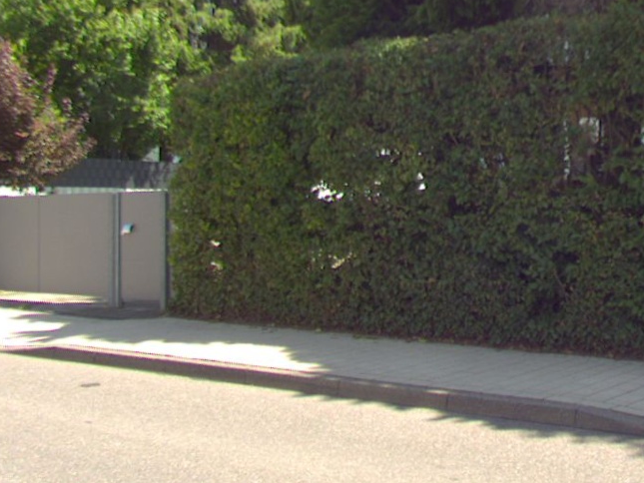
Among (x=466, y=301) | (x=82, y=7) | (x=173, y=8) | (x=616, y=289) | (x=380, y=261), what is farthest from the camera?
(x=173, y=8)

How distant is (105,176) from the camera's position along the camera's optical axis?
73.1 feet

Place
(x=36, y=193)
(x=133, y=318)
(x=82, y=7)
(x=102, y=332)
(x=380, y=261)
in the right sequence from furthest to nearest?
(x=82, y=7), (x=36, y=193), (x=133, y=318), (x=102, y=332), (x=380, y=261)

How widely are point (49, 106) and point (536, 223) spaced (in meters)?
12.2

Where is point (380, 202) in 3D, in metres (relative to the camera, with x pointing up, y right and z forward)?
(0.37, 0.57, 9.52)

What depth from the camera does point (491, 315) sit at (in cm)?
875

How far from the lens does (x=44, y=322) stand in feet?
43.3

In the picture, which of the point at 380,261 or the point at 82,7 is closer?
the point at 380,261

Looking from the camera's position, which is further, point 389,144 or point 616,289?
point 389,144

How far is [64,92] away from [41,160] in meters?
4.13

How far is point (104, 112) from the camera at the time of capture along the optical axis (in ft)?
72.2

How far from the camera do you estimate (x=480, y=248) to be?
28.6 feet

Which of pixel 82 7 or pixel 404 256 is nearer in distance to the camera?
pixel 404 256

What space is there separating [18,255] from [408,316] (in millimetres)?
7745

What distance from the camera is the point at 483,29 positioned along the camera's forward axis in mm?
10267

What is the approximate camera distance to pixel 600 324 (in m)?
7.93

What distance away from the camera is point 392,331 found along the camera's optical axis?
9.58m

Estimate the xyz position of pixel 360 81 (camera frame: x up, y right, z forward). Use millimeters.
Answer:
(1516, 388, 9705)

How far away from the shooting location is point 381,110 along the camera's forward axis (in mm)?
9613

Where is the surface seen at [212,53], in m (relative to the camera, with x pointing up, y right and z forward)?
(4.49, -2.63, 24.79)

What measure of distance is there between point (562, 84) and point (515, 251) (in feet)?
4.91

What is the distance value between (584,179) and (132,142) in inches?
620

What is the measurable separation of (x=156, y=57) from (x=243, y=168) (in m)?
11.8
